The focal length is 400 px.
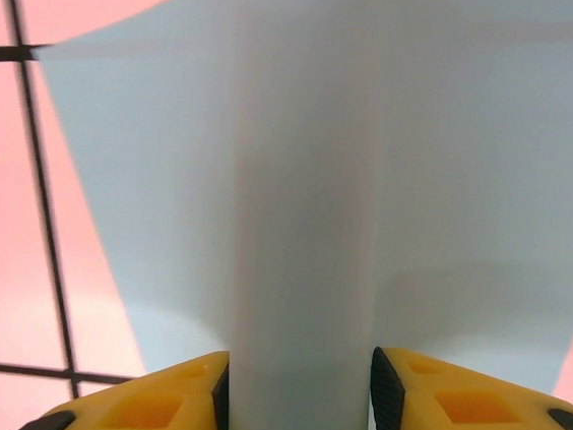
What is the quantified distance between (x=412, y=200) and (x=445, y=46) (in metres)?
0.036

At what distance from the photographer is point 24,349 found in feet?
0.444

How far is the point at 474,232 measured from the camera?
9.8cm

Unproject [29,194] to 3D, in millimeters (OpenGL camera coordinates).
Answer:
(-77, 6, -121)

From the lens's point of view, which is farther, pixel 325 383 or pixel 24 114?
pixel 24 114

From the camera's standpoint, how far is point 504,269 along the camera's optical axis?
9.9cm

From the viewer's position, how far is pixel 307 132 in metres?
0.099

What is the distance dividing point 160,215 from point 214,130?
0.029m

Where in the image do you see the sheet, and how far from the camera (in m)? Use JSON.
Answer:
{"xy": [482, 177], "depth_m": 0.095}

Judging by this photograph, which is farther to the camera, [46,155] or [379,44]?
[46,155]

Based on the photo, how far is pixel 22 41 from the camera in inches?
4.35

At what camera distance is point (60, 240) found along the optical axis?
0.403ft

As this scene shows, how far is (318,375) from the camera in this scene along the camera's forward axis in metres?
0.088

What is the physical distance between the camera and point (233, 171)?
107 millimetres

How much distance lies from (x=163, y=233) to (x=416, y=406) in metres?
0.081

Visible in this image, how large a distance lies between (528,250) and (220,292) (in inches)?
3.24

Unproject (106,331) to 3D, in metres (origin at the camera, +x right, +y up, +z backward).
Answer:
(-0.057, -0.037, -0.127)

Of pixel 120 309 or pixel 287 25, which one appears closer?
pixel 287 25
